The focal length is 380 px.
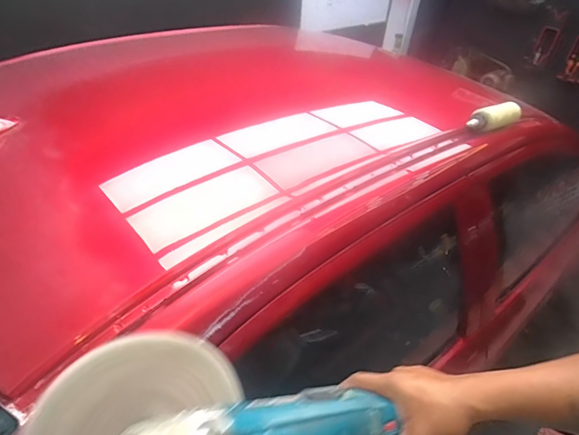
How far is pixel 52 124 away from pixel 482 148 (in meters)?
0.932

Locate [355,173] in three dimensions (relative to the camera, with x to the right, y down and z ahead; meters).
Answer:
(0.124, -0.083, 0.706)

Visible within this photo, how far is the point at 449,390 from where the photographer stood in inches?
17.10

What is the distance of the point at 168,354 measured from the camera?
1.466 ft

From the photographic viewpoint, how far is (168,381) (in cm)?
43.7

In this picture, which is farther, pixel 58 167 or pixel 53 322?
pixel 58 167

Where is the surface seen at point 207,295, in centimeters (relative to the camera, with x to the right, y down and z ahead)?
(-11.4, 10.8, 52.8)

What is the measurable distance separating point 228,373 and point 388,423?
20.0 cm

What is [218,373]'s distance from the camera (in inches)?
18.73

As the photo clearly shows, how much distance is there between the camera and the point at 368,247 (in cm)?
71.3

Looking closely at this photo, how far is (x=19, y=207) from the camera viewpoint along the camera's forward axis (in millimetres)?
576

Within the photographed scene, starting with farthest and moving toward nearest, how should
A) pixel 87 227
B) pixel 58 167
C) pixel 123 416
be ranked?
1. pixel 58 167
2. pixel 87 227
3. pixel 123 416

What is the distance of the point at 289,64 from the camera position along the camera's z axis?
1.774 metres

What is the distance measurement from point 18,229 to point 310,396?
0.468 metres

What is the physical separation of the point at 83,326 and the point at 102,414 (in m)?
0.118

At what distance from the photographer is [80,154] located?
26.84 inches

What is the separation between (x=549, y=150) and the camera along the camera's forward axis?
3.688 feet

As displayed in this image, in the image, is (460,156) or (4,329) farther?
(460,156)

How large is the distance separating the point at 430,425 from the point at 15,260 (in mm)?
562

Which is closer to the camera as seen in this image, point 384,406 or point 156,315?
point 384,406

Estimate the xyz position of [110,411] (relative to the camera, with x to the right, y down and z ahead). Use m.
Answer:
(-0.187, 0.202, 0.400)

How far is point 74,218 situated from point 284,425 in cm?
41.5

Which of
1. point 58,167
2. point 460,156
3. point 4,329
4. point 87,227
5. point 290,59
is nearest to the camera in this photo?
point 4,329
